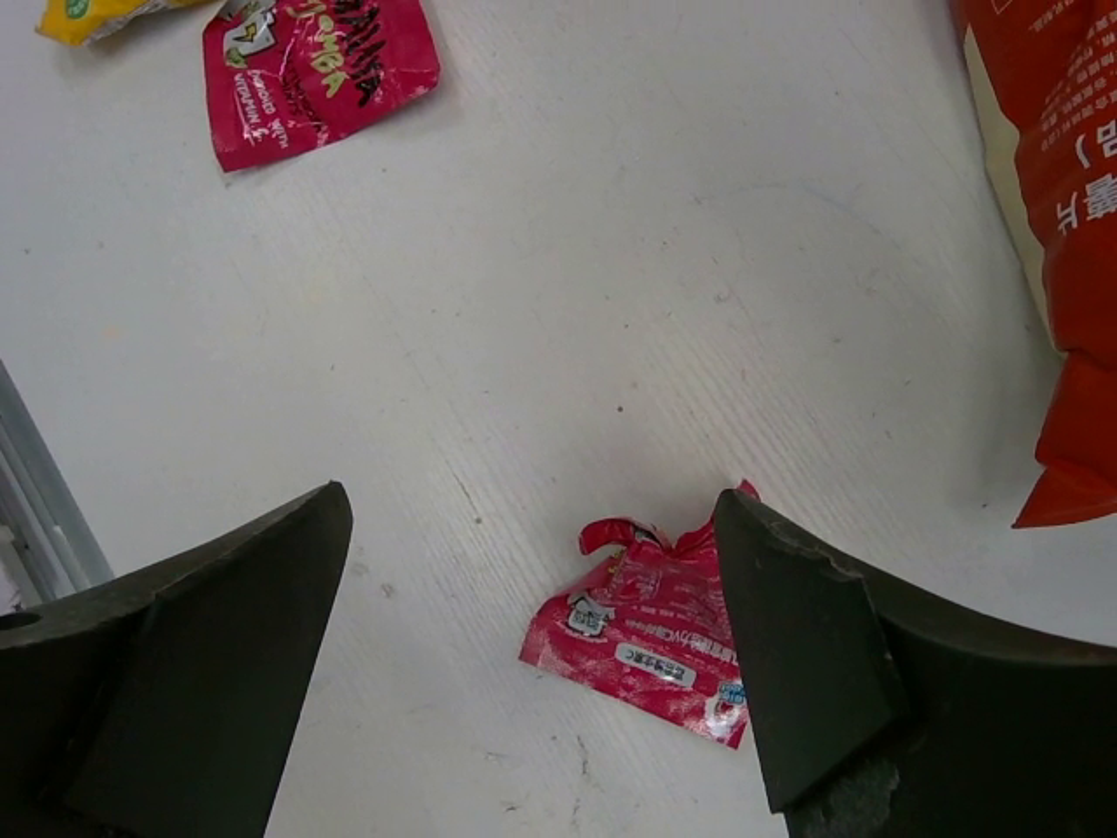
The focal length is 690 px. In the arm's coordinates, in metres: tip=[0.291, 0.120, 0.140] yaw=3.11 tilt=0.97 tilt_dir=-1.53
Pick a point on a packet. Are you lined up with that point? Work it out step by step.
Packet: at (637, 629)
Where the gripper would land if lowered vertically: (577, 495)
Gap right in the image ≈ 0.025 m
Gap up in the image ≈ -0.051 m
Image right, in the arm's axes = (cos(yaw), sin(yaw)) = (cos(3.11), sin(3.11)) = (-1.000, 0.032)
Image up, in the arm's axes = (-sin(yaw), cos(yaw)) = (-0.032, -1.000)
Move = gap right * image right + gap up * image up = 0.025 * (-1.000, 0.032) + (-0.051) * (-0.032, -1.000) = (-0.023, 0.052) m
New position = tip + move = (0.291, 0.120) + (-0.023, 0.052) = (0.268, 0.172) m
Length of the move = sqrt((-0.023)^2 + 0.052^2) = 0.057 m
Lined up (within 0.02 m)? 0.057 >= 0.02, so no
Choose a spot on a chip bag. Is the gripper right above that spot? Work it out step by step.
Chip bag: at (1041, 61)
Where the gripper would land if lowered vertically: (577, 495)
Gap right in the image ≈ 0.153 m
Gap up in the image ≈ 0.140 m
Image right, in the arm's axes = (cos(yaw), sin(yaw)) = (cos(3.11), sin(3.11)) = (-1.000, 0.032)
Image up, in the arm's axes = (-sin(yaw), cos(yaw)) = (-0.032, -1.000)
Move = gap right * image right + gap up * image up = 0.153 * (-1.000, 0.032) + 0.140 * (-0.032, -1.000) = (-0.157, -0.135) m
New position = tip + move = (0.291, 0.120) + (-0.157, -0.135) = (0.134, -0.015) m
Length of the move = sqrt((-0.157)^2 + (-0.135)^2) = 0.207 m
Lined up (within 0.02 m)? 0.207 >= 0.02, so no
